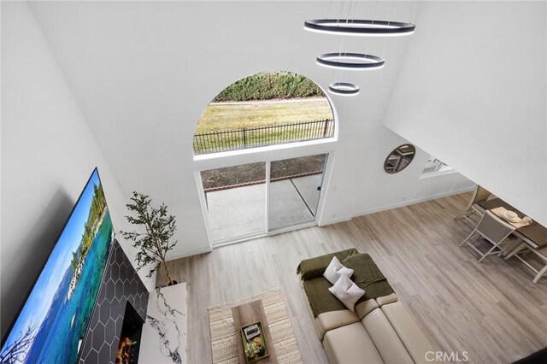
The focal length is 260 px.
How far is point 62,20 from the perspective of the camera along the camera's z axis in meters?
2.58

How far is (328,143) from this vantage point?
4.55 m

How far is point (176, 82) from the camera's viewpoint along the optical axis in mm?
3260

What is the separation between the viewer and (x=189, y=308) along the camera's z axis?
4.27 meters

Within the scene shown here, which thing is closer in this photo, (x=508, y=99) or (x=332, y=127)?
(x=508, y=99)

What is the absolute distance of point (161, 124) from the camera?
3531mm

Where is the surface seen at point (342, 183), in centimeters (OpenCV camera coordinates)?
(141, 3, 527)

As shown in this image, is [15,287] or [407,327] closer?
[15,287]

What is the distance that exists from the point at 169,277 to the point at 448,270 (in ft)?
16.8

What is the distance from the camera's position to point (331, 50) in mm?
3588

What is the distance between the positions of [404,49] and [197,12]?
299 centimetres

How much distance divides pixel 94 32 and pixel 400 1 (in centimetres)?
370

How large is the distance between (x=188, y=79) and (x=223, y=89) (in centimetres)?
45

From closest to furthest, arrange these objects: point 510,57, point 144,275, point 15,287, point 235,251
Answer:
point 15,287 < point 510,57 < point 144,275 < point 235,251

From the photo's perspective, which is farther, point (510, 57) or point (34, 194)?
point (510, 57)

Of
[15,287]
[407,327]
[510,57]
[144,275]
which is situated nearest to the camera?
[15,287]

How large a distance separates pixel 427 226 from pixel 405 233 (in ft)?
2.07

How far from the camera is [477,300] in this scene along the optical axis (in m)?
4.45

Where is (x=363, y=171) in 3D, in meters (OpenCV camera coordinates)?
(1.85, -0.22, 5.29)

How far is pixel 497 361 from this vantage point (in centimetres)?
372

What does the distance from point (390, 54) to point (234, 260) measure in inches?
174

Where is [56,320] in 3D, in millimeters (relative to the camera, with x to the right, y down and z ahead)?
(-1541, 988, 1836)

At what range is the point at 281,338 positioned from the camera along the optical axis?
3.90 metres
